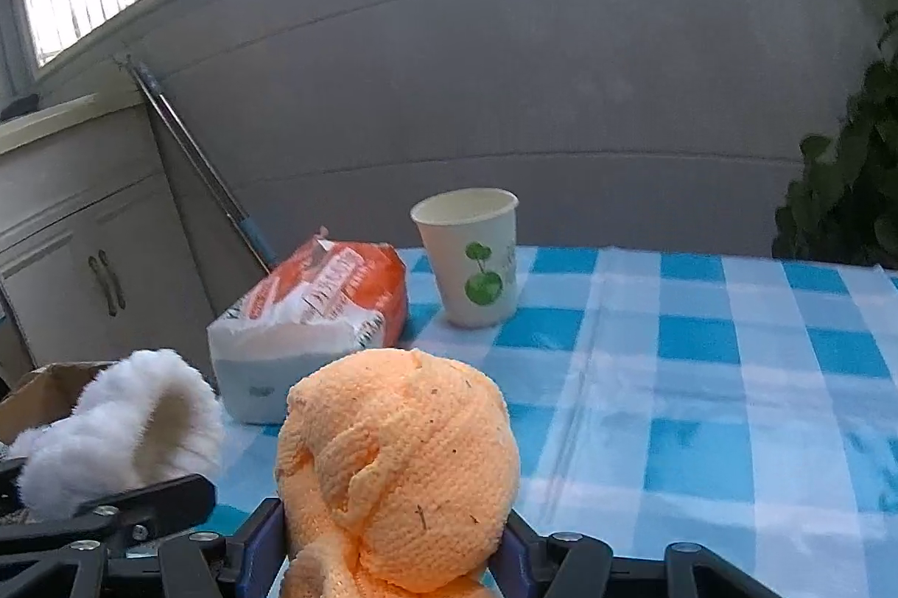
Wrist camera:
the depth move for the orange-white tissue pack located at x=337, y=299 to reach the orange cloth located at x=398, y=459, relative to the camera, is closer
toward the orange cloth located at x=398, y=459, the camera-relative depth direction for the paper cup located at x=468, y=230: closer
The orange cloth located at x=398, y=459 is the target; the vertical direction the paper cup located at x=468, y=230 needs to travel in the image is down.
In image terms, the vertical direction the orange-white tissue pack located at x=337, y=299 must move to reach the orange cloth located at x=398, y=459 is down.
